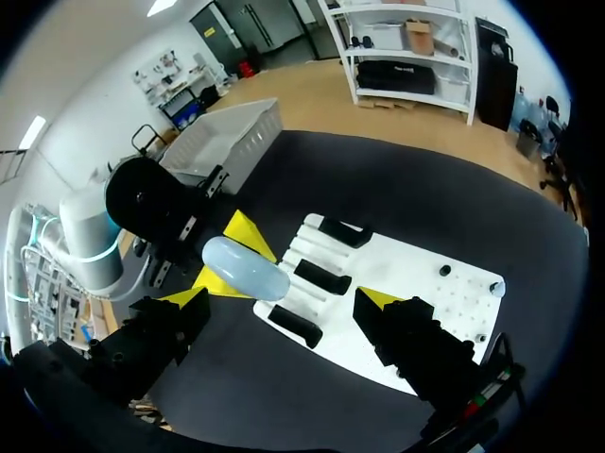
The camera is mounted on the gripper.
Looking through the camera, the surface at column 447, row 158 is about 0.243 m away.
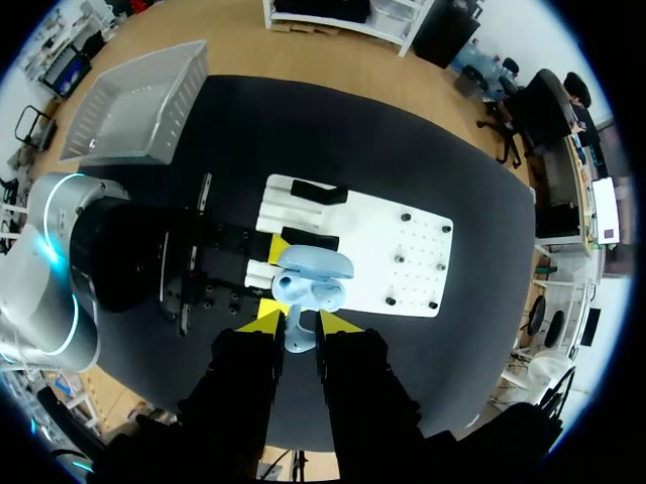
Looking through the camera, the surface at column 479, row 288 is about 0.295 m away.
